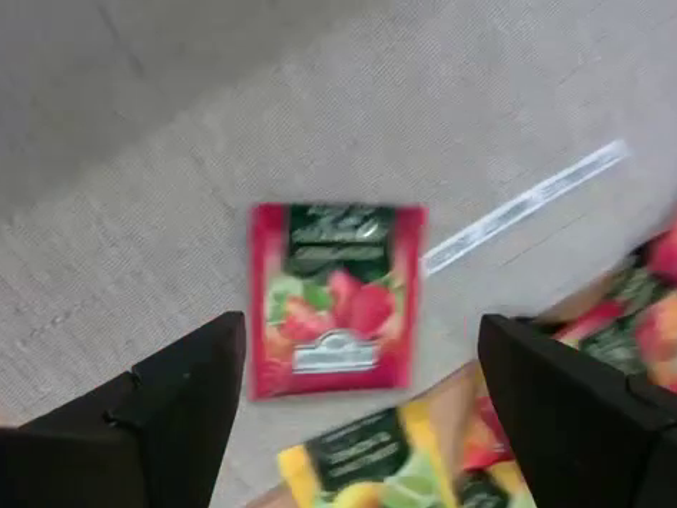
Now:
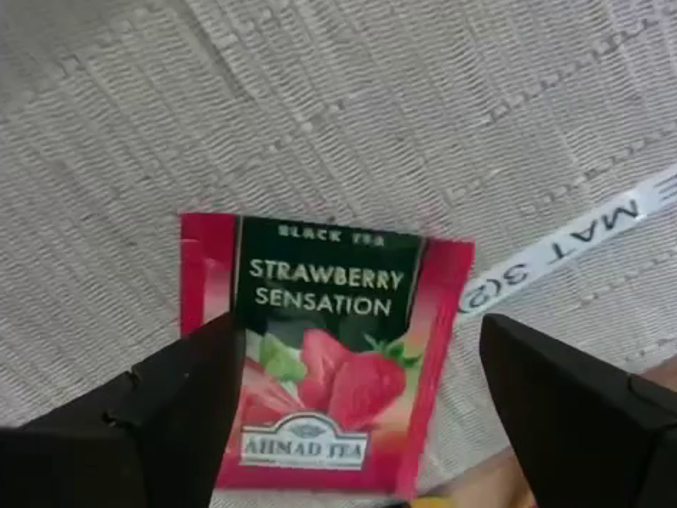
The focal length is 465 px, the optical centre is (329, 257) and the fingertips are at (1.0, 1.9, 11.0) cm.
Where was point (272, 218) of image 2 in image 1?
[307, 203]
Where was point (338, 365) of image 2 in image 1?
[352, 294]
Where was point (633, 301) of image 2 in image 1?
[536, 260]
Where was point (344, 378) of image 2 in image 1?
[357, 303]
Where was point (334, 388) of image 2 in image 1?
[352, 311]
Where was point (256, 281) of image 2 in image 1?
[298, 243]
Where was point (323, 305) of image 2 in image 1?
[339, 255]
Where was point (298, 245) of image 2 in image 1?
[322, 219]
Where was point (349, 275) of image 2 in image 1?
[355, 235]
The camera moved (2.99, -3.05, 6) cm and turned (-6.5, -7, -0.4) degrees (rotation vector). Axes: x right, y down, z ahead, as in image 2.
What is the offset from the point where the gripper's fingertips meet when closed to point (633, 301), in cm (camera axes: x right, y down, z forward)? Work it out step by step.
Same point in image 1: (536, 260)
Lens distortion: small
Without the rotation = (536, 260) rotated by (6.5, 7, 0.4) degrees = (610, 207)
Parallax in y = 207 - 301 = -94 px
Pixels from centre = 207 - 257 = -50 px
Depth = (focal length * move down - pixels from centre * move ahead) / parallax = (465 * (-3.05) - (-50) * 6) / (-94) = (-1418.25 - (-300)) / (-94) = -1118.25 / (-94) = 11.9 cm
Right of the camera = (x - centre x) * depth / focal length = (633 - 329) * 11.9 / 465 = 7.8 cm
Down from the camera = (y - centre y) * depth / focal length = (301 - 257) * 11.9 / 465 = 1.1 cm
Offset = (right, down, depth) - fingertips = (7.8, 1.1, 11.9) - (1.0, 1.9, 11.0) = (6.8, -0.8, 0.9) cm
If I closed now, would that point be between the fingertips? no
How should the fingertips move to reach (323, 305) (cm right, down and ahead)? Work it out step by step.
Same point in image 1: (339, 255)
Lens distortion: small
Without the rotation = (339, 255) rotated by (6.5, 7, 0.4) degrees = (397, 202)
Parallax in y = 202 - 305 = -103 px
Pixels from centre = 202 - 257 = -55 px
Depth = (focal length * move down - pixels from centre * move ahead) / parallax = (465 * (-3.05) - (-55) * 6) / (-103) = (-1418.25 - (-330)) / (-103) = -1088.25 / (-103) = 10.6 cm
Right of the camera = (x - centre x) * depth / focal length = (323 - 329) * 10.6 / 465 = -0.1 cm
Down from the camera = (y - centre y) * depth / focal length = (305 - 257) * 10.6 / 465 = 1.1 cm
Offset = (right, down, depth) - fingertips = (-0.1, 1.1, 10.6) - (1.0, 1.9, 11.0) = (-1.1, -0.8, -0.4) cm
If I closed now, would that point be between the fingertips? yes
